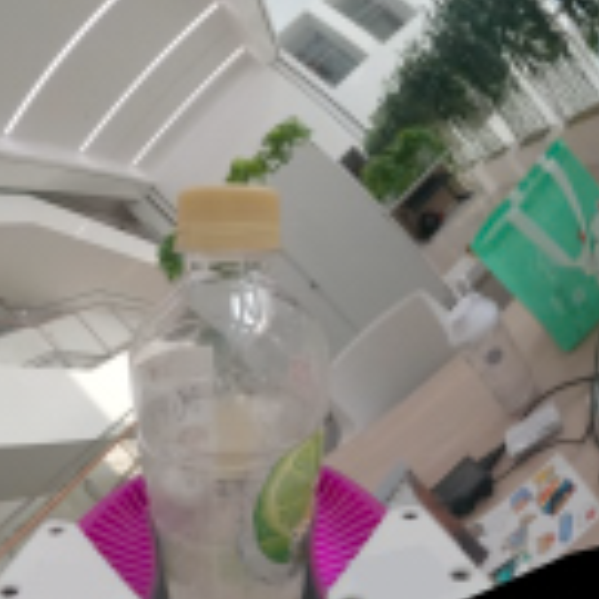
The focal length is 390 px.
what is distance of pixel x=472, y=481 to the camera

18.1 in

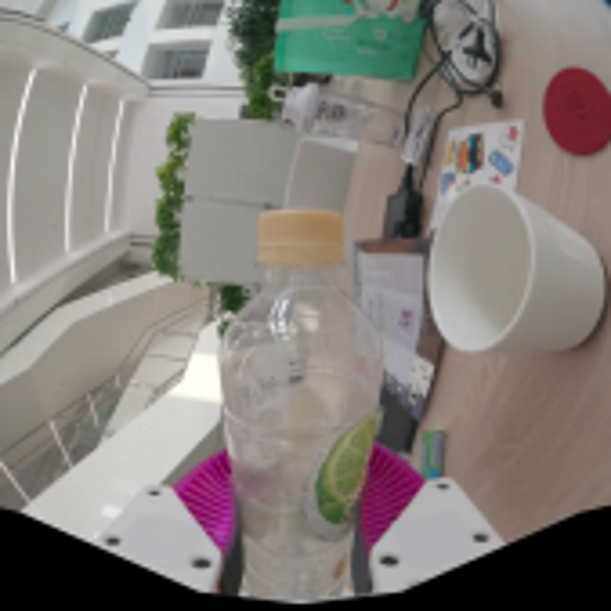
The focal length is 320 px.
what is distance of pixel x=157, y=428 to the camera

137.5 in

